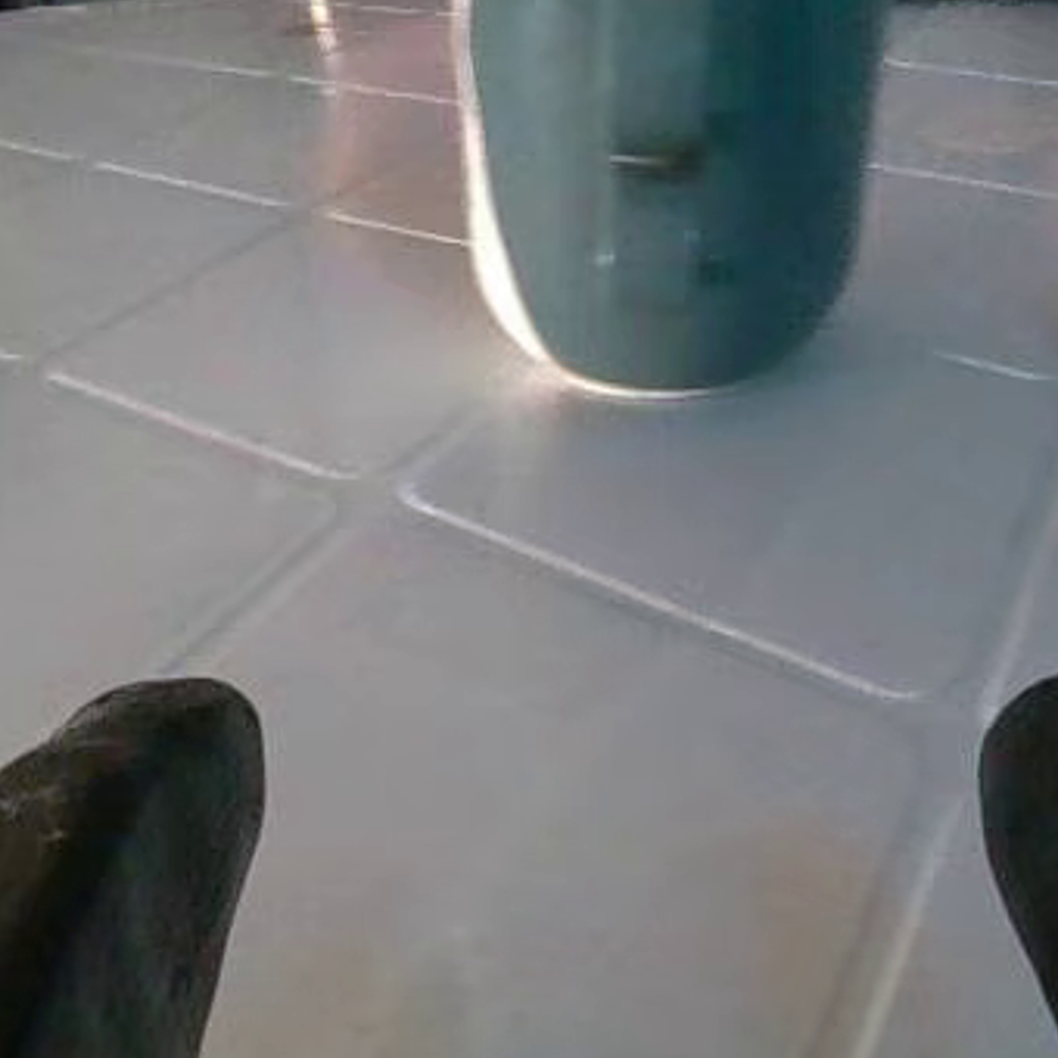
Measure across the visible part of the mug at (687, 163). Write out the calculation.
True size ≈ 7.1 cm
Edges: (465, 163), (866, 163)
Apparent size = 866 − 465 = 401 px
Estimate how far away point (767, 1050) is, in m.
0.134
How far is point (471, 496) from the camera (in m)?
0.220
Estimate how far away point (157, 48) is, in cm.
50.3
